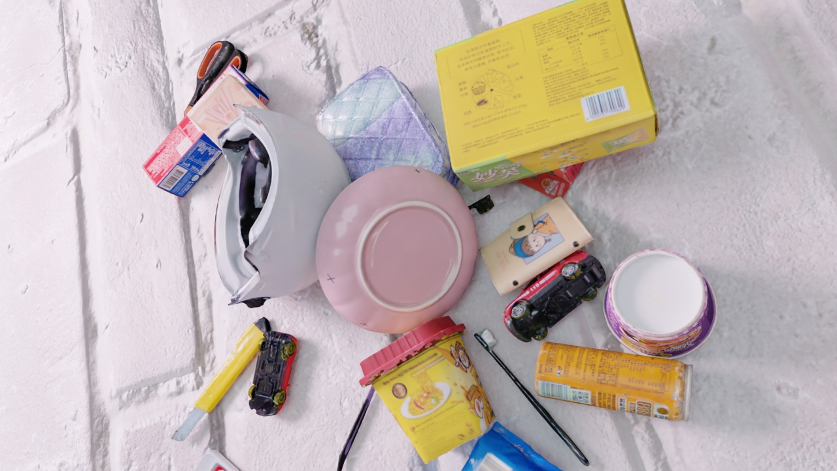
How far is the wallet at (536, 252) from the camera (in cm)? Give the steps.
Opposite edges: (488, 273), (577, 216)
Actual size ≈ 11.8 cm
Size in pixels = √((577 - 488)² + (273 - 216)²) = 106 px
Focal length ≈ 600 px
Depth = focal length · actual size / size in pixels = 600 · 11.8 / 106 = 66.8 cm
